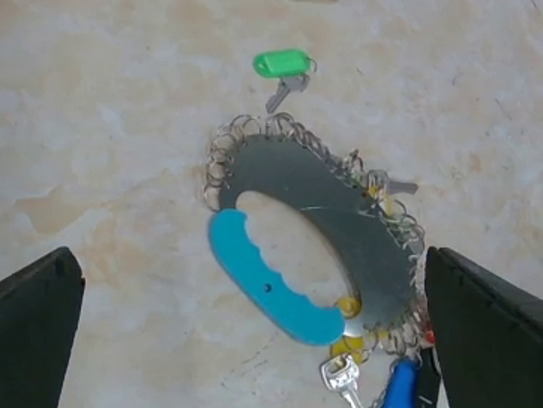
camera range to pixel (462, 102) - 21 in
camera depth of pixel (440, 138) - 20 in
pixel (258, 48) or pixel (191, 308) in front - pixel (191, 308)
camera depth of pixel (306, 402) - 15 in
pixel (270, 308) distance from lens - 15 in
